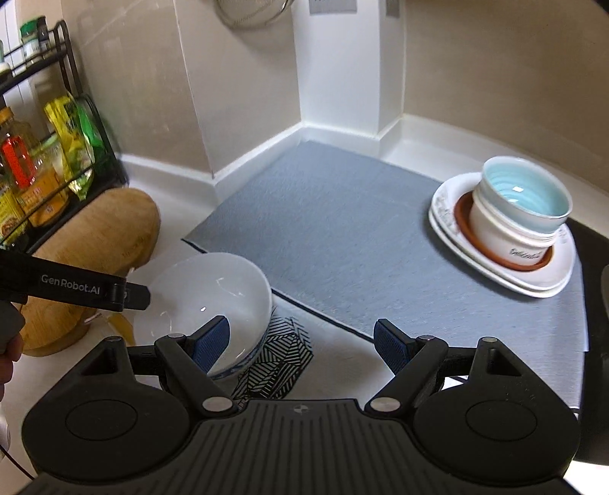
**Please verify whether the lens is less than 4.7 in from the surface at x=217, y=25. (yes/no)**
No

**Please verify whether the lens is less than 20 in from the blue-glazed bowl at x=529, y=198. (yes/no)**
Yes

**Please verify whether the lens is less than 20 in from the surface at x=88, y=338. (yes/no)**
Yes

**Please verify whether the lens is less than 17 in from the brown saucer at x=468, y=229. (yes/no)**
Yes

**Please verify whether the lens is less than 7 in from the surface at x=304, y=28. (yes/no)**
No

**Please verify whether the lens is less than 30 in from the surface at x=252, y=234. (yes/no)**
Yes

